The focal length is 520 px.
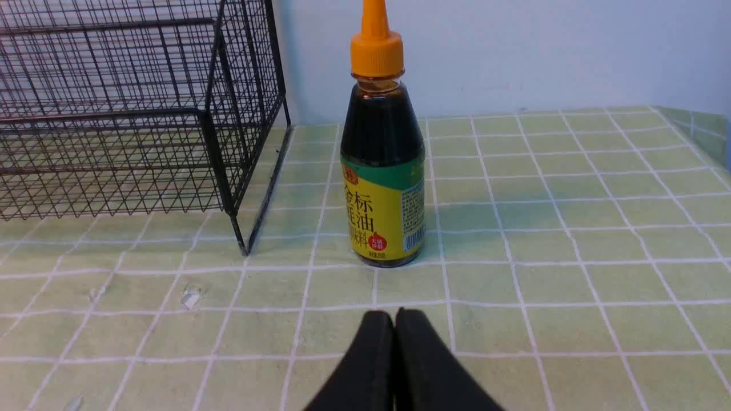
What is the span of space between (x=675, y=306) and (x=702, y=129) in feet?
1.140

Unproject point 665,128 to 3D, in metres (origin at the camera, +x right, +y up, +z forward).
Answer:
(0.301, 0.090, 0.543)

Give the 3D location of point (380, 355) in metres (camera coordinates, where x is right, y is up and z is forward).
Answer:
(0.001, -0.025, 0.092)

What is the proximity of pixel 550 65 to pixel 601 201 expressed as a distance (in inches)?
7.71

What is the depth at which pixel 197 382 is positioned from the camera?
309 millimetres

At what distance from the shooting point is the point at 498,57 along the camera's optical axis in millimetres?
559

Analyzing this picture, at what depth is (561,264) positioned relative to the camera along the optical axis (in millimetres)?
378

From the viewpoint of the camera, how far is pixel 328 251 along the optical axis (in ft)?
1.321

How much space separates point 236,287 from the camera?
0.374 m

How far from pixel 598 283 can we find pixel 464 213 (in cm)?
12.0

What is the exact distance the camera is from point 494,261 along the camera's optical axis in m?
0.384

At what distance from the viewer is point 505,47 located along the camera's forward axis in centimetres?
55.2

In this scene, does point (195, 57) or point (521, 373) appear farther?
point (195, 57)

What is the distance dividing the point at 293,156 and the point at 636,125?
0.363m

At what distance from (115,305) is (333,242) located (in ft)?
0.530

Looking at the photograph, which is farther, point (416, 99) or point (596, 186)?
point (416, 99)

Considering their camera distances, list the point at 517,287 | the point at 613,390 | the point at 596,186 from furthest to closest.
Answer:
the point at 596,186 → the point at 517,287 → the point at 613,390

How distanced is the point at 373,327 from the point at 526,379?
0.224 m

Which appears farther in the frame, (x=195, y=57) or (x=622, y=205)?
(x=195, y=57)

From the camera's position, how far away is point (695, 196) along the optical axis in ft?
1.445

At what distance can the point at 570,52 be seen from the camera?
0.555 m

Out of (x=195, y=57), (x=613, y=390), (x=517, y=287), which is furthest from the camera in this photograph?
(x=195, y=57)

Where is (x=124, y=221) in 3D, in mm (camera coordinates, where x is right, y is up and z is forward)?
(-218, -6, 451)
